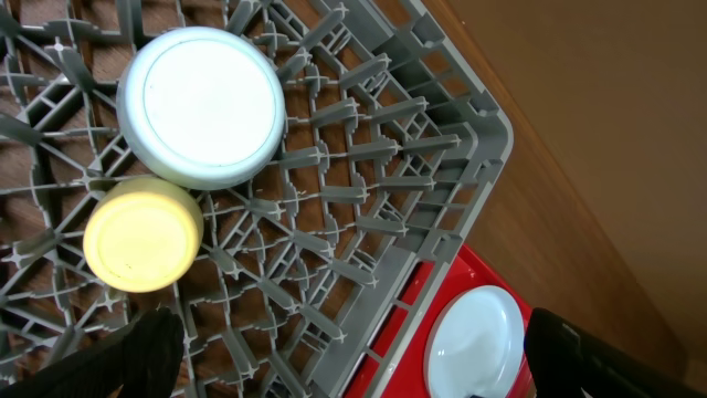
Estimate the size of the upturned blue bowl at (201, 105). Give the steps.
True size ≈ 10.5 cm
Edge pixels: (167, 178), (237, 36)
Size in the image = √((237 - 167)² + (178 - 36)²) = 158 px
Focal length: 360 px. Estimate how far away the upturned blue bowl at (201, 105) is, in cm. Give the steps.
Depth = focal length × true size / size in the image = 360 × 10.5 / 158 = 23.9 cm
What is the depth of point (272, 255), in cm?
34.3
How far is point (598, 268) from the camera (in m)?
0.637
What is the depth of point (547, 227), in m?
0.560
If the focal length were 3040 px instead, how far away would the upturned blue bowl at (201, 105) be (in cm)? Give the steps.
Depth = focal length × true size / size in the image = 3040 × 10.5 / 158 = 202.0 cm
